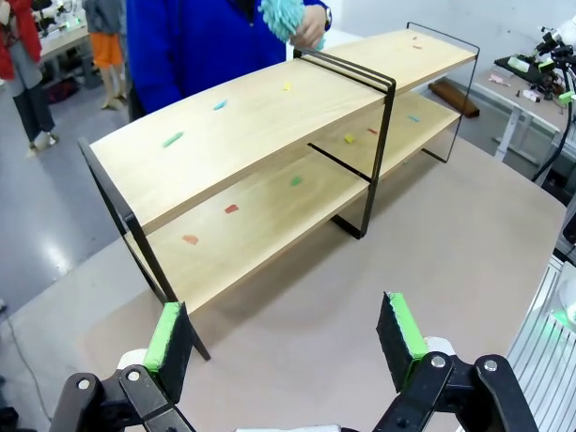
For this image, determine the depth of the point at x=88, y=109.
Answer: 118 inches.
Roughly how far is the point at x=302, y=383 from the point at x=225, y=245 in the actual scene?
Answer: 10 inches.
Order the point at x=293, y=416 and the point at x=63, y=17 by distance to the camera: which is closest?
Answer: The point at x=293, y=416.
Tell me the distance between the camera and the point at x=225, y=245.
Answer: 20 inches.
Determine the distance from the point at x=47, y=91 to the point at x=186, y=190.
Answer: 169 inches.
